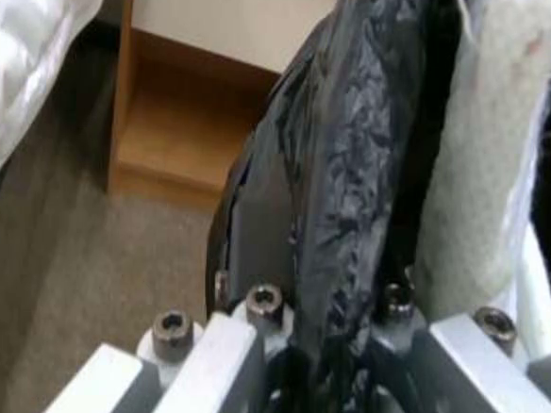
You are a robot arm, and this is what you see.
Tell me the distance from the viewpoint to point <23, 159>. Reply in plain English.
Close to 83 cm.

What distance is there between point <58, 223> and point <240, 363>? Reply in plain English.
Roughly 79 cm.

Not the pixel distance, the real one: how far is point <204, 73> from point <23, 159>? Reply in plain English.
Looks like 41 cm.

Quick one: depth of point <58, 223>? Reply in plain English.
Roughly 78 cm.

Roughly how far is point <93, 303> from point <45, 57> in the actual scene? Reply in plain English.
Close to 39 cm.

